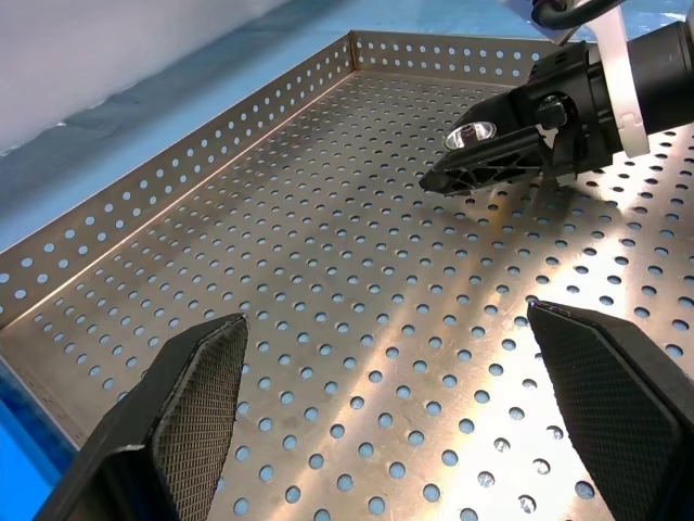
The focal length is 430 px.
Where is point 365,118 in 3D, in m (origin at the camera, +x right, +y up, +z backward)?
(0.014, 0.123, -0.366)

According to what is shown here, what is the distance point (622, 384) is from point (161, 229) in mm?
295

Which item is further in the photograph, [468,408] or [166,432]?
[468,408]

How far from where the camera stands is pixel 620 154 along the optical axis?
0.274m

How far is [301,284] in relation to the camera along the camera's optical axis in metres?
0.241

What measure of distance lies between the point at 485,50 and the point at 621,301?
0.253m

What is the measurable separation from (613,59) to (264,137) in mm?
264

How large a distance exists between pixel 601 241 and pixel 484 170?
0.240 ft

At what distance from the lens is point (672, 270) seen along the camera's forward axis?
206 millimetres

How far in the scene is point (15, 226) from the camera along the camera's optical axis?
0.342 m

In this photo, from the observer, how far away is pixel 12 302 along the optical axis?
0.253 meters

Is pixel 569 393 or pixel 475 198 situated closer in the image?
pixel 569 393

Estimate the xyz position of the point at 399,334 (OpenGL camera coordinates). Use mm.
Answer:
(24, -35, -206)

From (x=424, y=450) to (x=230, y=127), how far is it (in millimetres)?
283

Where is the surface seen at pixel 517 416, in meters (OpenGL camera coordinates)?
(0.068, -0.063, -0.173)

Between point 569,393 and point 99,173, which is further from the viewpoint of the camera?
point 99,173

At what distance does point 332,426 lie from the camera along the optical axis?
0.179 meters

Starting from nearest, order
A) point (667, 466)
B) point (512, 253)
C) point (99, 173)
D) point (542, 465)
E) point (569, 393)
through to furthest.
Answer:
point (667, 466)
point (569, 393)
point (542, 465)
point (512, 253)
point (99, 173)

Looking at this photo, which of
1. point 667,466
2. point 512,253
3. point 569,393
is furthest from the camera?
point 512,253

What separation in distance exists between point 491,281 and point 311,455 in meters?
0.121

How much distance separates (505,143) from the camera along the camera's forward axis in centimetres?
23.1

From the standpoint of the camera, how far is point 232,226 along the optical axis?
28.9cm

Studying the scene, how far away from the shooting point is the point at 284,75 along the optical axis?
1.206 feet
